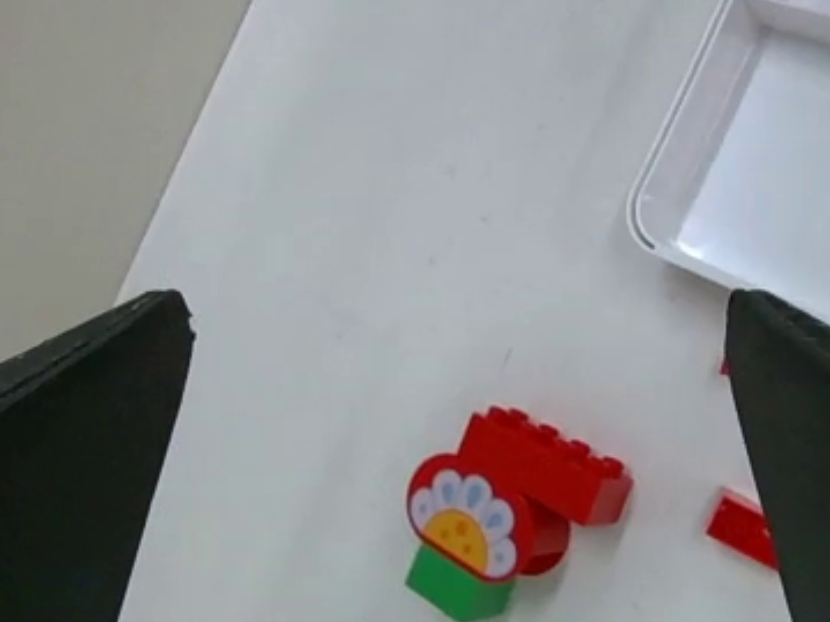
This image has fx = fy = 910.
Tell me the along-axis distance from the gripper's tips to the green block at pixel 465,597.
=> Approximately 24 mm.
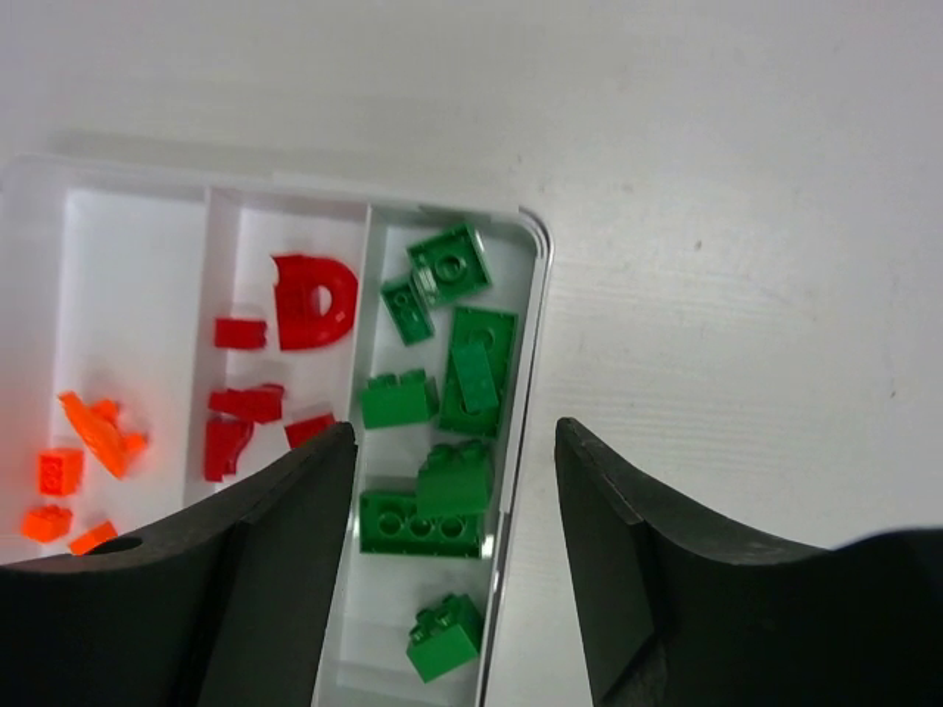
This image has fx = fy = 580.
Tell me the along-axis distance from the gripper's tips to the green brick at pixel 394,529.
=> Approximately 44 mm.
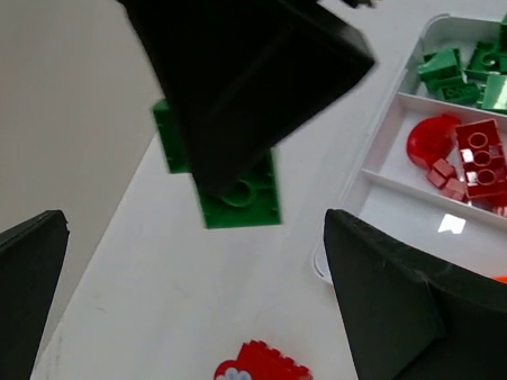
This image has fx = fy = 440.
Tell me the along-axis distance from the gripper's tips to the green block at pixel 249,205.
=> Approximately 17 mm.
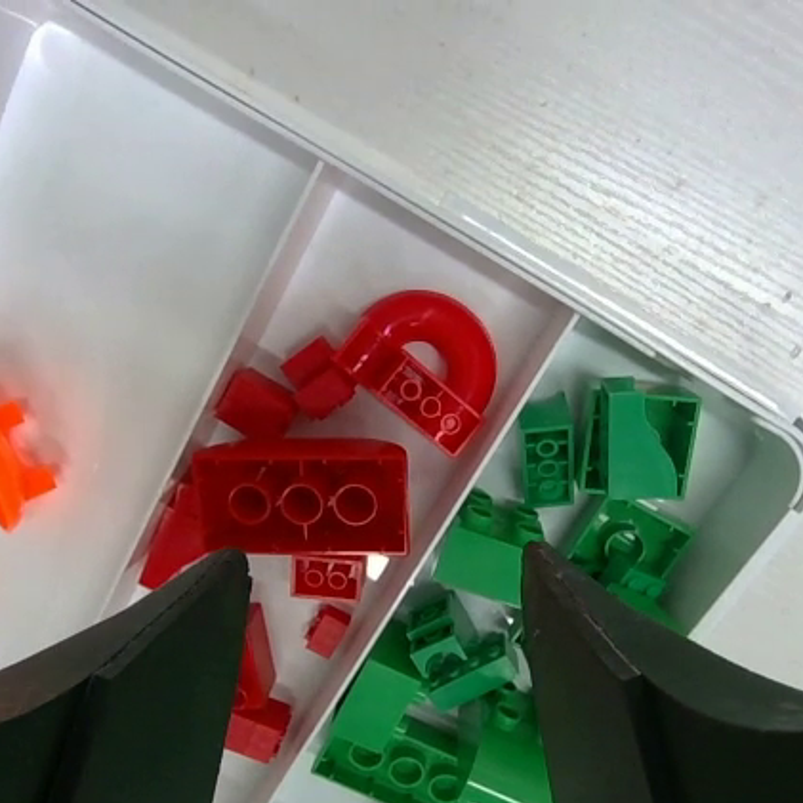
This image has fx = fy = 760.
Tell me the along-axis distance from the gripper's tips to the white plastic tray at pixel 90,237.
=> Approximately 128 mm.
